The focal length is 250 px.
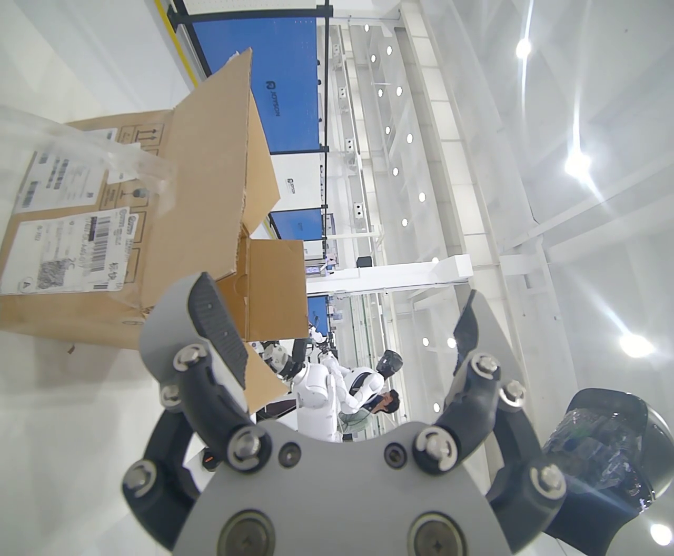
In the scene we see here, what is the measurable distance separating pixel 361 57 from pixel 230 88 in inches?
354.36

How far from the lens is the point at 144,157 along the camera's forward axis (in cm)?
21.2

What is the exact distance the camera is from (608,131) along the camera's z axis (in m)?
2.74

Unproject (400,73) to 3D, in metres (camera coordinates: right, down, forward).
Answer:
(1.374, -5.032, 5.985)

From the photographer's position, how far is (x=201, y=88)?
0.846 ft

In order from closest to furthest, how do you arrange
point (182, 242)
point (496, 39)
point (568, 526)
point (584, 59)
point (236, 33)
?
point (182, 242), point (568, 526), point (236, 33), point (584, 59), point (496, 39)

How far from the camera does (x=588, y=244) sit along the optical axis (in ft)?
10.89

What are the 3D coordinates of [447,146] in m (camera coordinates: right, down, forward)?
(2.098, -2.670, 5.022)

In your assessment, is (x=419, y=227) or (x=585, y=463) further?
(x=419, y=227)

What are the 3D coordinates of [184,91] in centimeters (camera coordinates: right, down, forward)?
(-122.7, -142.0, 182.4)

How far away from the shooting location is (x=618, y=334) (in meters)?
3.09

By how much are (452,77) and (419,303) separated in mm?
4992

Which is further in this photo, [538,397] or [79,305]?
[538,397]

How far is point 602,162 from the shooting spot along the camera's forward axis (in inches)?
114.74

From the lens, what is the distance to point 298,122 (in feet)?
8.77

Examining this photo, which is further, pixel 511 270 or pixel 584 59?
pixel 511 270

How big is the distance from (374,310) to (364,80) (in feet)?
21.33

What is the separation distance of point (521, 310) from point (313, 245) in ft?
13.98

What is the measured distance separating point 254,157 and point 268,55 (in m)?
2.31

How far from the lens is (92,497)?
0.932 feet

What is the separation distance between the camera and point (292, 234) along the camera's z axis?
16.622 ft

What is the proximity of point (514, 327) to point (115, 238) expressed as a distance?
5454mm

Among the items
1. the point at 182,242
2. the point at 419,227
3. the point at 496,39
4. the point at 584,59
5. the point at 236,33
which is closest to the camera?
the point at 182,242
